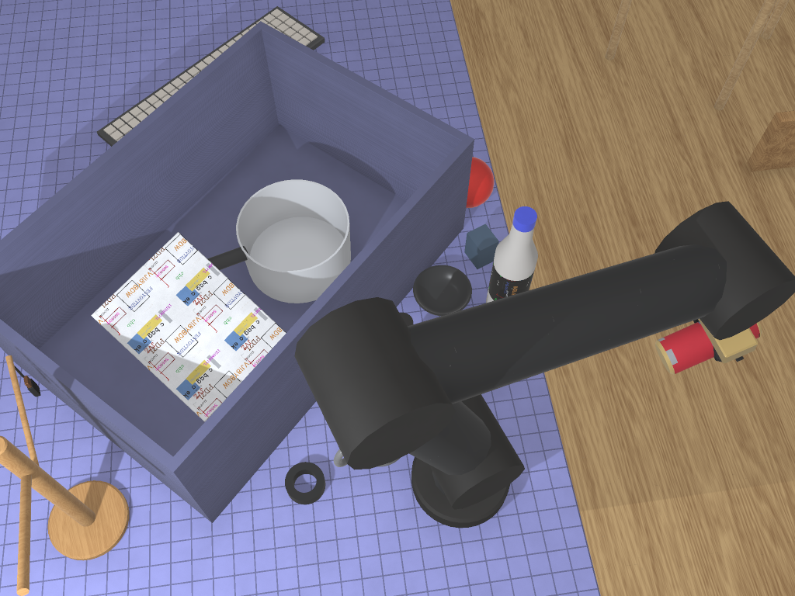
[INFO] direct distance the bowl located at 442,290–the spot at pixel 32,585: 0.70 metres.
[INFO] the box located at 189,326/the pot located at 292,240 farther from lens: The pot.
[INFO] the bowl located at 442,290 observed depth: 1.27 metres.
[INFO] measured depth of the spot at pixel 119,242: 1.24 metres.
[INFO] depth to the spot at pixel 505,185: 2.38 metres.
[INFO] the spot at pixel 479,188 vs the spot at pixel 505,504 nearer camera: The spot at pixel 505,504.
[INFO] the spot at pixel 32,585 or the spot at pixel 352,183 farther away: The spot at pixel 352,183.
